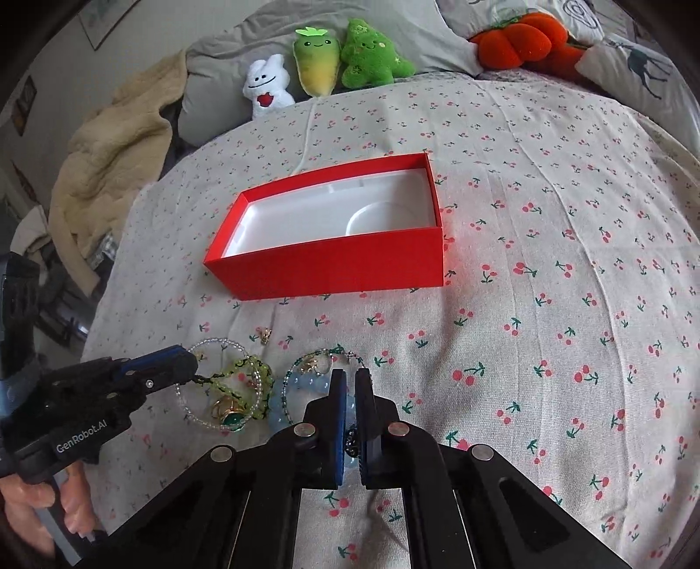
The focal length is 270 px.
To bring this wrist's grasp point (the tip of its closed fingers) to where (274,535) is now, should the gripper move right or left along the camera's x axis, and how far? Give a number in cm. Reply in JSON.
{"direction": "left", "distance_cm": 1.7}

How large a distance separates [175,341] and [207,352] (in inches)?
2.08

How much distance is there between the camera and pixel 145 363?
0.12m

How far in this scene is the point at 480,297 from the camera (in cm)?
16.3

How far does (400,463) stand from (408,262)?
0.12 metres

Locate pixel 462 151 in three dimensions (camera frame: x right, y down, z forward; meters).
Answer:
(0.129, -0.183, 0.258)

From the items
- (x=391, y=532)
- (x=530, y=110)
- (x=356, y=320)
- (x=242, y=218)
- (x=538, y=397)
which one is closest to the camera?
(x=391, y=532)

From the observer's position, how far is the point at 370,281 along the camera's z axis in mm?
188

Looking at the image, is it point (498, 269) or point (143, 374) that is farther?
point (498, 269)

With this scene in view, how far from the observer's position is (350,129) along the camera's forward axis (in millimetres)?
327

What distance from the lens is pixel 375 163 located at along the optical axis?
19.6cm

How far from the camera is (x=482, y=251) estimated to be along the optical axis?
0.18 metres

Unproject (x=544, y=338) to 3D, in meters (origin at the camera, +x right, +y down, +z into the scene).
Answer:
(0.119, 0.019, 0.136)

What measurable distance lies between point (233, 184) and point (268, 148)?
8.2 centimetres

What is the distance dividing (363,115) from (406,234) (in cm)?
30.0

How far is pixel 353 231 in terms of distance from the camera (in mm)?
191

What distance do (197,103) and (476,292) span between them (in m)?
0.88

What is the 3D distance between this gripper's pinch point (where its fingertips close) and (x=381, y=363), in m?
0.04

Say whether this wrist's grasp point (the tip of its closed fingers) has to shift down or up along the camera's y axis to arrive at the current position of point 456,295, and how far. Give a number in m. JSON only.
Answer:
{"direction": "up", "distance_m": 0.045}

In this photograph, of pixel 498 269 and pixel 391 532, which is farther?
pixel 498 269

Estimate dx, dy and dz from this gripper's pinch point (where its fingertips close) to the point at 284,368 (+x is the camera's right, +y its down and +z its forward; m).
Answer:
(-0.048, 0.006, 0.054)

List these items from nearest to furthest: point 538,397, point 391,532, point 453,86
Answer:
point 391,532, point 538,397, point 453,86

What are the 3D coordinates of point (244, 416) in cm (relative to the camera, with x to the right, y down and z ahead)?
(-7.4, 7.5, 16.6)

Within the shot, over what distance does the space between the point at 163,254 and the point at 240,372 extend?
283 mm

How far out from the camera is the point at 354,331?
18.2cm

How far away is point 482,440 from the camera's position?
0.12 m

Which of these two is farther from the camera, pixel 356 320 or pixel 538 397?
pixel 356 320
